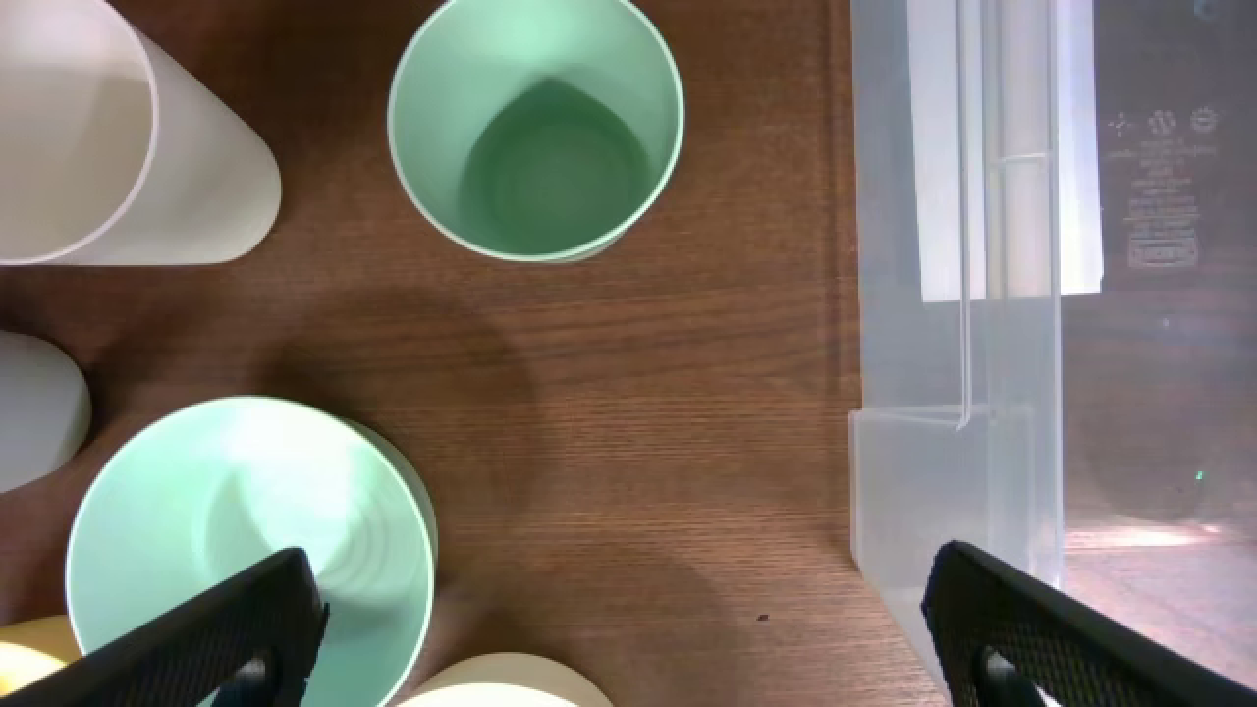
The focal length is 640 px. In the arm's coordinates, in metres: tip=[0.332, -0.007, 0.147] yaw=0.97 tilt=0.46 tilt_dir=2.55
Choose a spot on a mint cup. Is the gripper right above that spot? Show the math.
Mint cup: pixel (535, 128)
Spot straight below the gripper: (631, 443)
Error right in the image ≈ -0.037 m
Error up in the image ≈ 0.121 m
Image right, in the arm's axes = (cos(yaw), sin(yaw)) = (cos(0.97), sin(0.97)) = (0.565, 0.825)
Image up, in the arm's axes = (-sin(yaw), cos(yaw)) = (-0.825, 0.565)
Move = error right × image right + error up × image up = -0.037 × (0.565, 0.825) + 0.121 × (-0.825, 0.565) = (-0.121, 0.038) m
Goal = tip + move = (0.332, -0.007) + (-0.121, 0.038) = (0.211, 0.031) m
Length of the move = √((-0.121)² + 0.038²) = 0.127 m
Lined up (within 0.02 m)? 0.127 ≥ 0.02, so no
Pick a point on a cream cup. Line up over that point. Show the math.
Cream cup: pixel (118, 128)
Spot straight below the gripper: (631, 443)
Error right in the image ≈ -0.188 m
Error up in the image ≈ 0.116 m
Image right, in the arm's axes = (cos(yaw), sin(yaw)) = (cos(0.97), sin(0.97)) = (0.565, 0.825)
Image up, in the arm's axes = (-sin(yaw), cos(yaw)) = (-0.825, 0.565)
Move = error right × image right + error up × image up = -0.188 × (0.565, 0.825) + 0.116 × (-0.825, 0.565) = (-0.202, -0.090) m
Goal = tip + move = (0.332, -0.007) + (-0.202, -0.090) = (0.130, -0.097) m
Length of the move = √((-0.202)² + (-0.090)²) = 0.221 m
Already lined up (within 0.02 m)? 0.221 ≥ 0.02, so no
